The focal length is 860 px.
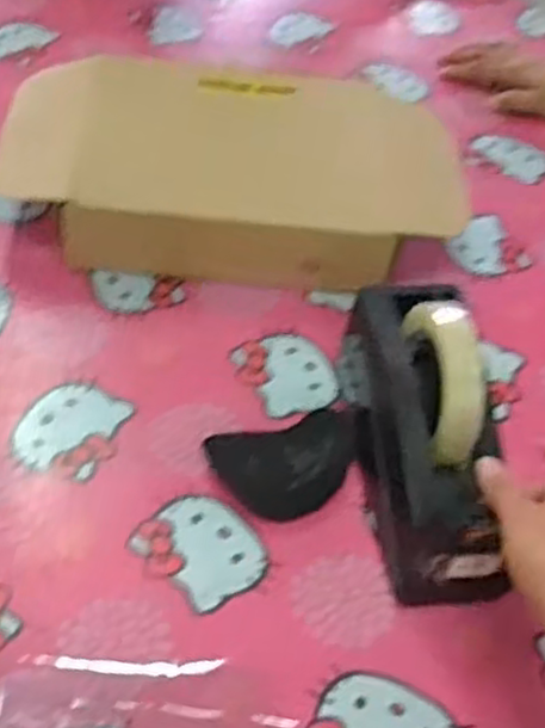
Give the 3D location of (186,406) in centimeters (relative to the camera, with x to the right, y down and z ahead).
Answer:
(-6.4, 3.2, 63.3)

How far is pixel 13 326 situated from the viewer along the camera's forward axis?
66.2 cm

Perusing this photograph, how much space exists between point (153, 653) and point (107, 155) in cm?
38.8

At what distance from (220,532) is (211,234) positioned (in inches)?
9.99

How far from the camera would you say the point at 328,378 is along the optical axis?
665 mm

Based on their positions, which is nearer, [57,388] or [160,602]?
[160,602]

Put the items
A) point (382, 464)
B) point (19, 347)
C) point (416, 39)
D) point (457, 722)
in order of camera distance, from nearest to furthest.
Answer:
1. point (457, 722)
2. point (382, 464)
3. point (19, 347)
4. point (416, 39)

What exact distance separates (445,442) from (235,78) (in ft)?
1.343

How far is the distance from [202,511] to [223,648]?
0.314 ft

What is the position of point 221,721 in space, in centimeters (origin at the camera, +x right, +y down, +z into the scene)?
(-3.0, 20.7, 49.2)

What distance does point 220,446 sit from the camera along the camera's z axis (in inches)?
23.13

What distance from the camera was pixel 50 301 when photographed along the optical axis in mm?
684

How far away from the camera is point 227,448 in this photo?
0.587 metres

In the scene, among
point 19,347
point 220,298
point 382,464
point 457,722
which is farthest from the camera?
point 220,298

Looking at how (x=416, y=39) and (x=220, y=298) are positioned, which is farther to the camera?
(x=416, y=39)

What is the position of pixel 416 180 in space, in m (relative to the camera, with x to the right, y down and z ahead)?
(0.119, -0.151, 0.725)

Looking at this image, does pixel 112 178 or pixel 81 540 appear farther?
pixel 112 178

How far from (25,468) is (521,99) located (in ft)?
2.191

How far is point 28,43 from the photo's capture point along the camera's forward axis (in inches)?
36.10

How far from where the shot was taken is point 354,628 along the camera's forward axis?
538mm

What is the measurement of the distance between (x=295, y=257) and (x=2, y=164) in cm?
24.6

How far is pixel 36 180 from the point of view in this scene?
667mm

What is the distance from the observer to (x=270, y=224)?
70.1 centimetres
